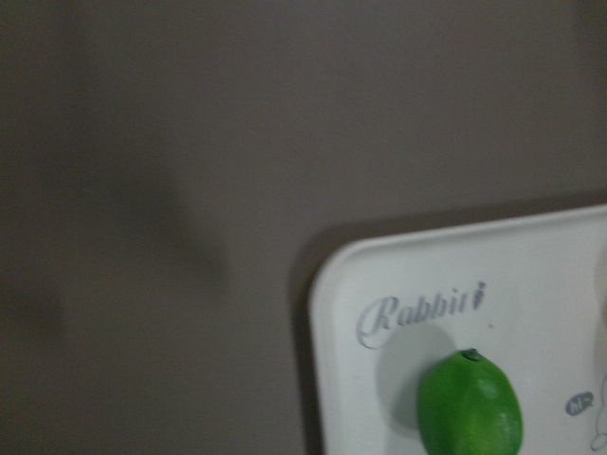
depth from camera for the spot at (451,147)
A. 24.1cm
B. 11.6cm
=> A
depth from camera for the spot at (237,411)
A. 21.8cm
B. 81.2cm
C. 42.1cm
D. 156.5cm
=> A
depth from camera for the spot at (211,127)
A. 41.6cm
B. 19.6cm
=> B
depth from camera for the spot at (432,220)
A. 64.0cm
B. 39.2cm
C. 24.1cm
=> C
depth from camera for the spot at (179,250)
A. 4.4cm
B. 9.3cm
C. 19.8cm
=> C
